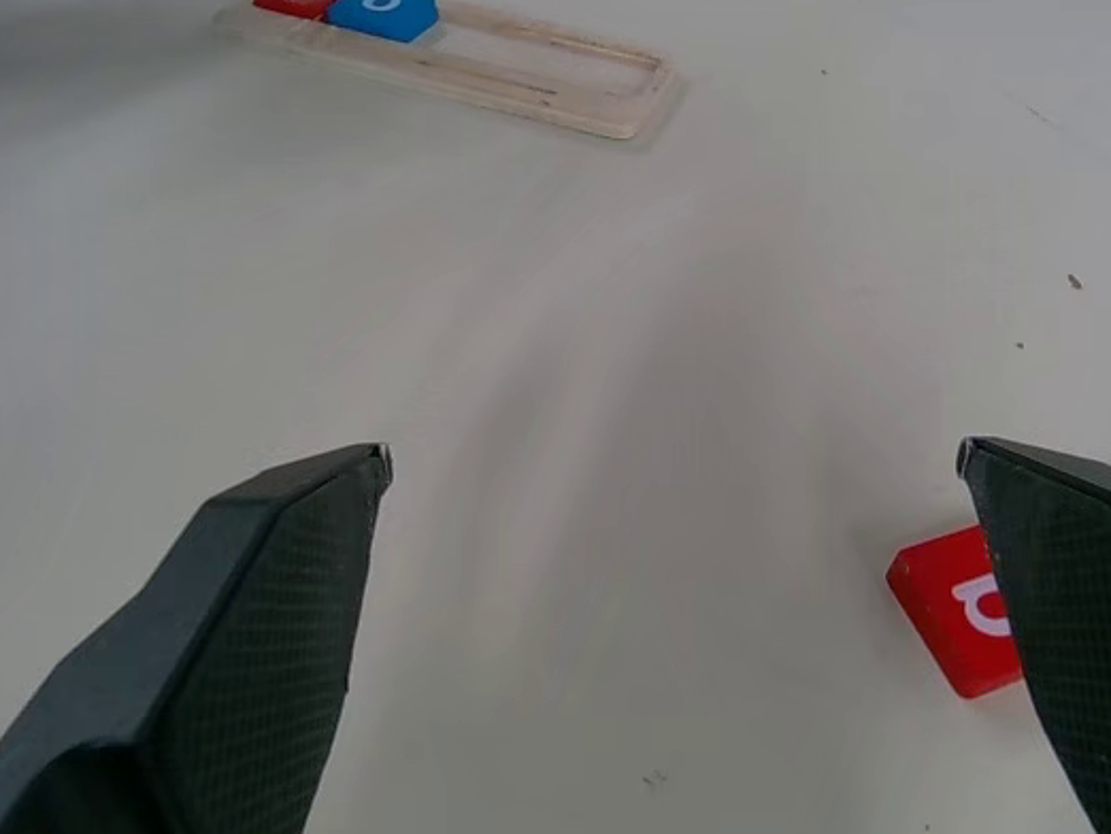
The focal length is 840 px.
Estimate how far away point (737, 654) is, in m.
0.166
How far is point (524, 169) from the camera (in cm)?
26.7
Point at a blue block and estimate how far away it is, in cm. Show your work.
Position in the image: (384, 11)
Edges: (340, 0), (433, 23)
Apparent span = √((433 - 340)² + (23 - 0)²) = 96 px
Real span ≈ 3.5 cm
Distance = focal length · real span / apparent span = 840 · 3.5 / 96 = 30.6 cm
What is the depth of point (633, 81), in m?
0.301
